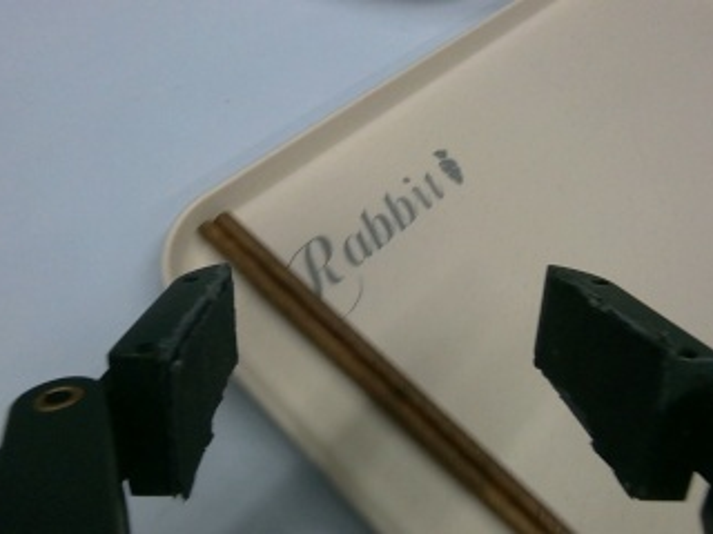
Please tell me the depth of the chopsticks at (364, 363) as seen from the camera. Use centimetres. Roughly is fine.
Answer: 17 cm.
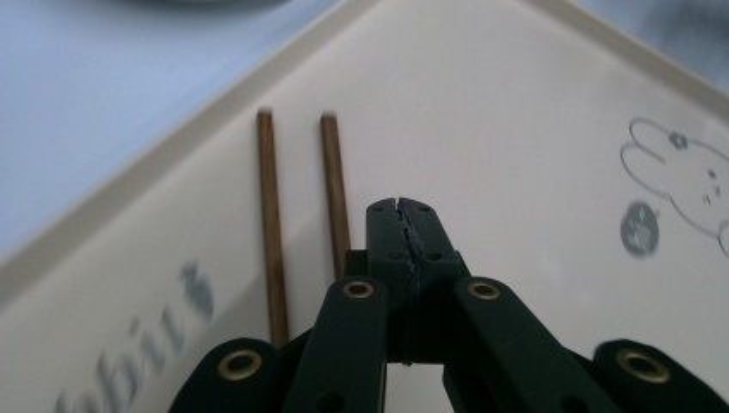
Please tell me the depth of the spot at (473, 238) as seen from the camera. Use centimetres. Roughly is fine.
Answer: 16 cm.
